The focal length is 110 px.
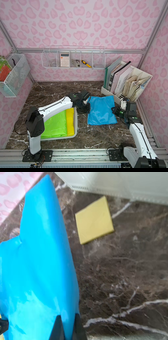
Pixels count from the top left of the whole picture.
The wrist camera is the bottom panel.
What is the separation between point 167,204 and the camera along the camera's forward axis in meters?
0.197

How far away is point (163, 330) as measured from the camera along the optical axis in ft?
0.582

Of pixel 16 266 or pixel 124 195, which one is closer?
pixel 16 266

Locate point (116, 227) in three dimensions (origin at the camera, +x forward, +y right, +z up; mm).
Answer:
(234, 61, 52)

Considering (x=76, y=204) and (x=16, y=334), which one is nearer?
(x=16, y=334)

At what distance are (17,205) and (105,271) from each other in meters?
0.528

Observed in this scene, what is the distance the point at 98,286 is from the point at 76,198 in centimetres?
21.6

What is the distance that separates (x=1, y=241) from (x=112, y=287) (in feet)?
2.049

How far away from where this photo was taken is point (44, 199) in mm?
83

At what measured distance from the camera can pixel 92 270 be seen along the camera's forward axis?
0.810 ft

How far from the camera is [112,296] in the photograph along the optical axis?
21.8cm

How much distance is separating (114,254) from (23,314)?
0.602ft

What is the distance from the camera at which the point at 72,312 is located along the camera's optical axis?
0.074 m

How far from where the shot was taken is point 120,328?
0.667 ft

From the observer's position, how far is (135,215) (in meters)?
0.221

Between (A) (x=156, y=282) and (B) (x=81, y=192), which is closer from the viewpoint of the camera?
(A) (x=156, y=282)

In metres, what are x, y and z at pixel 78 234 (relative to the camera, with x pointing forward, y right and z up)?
(0.280, -0.016, 0.049)
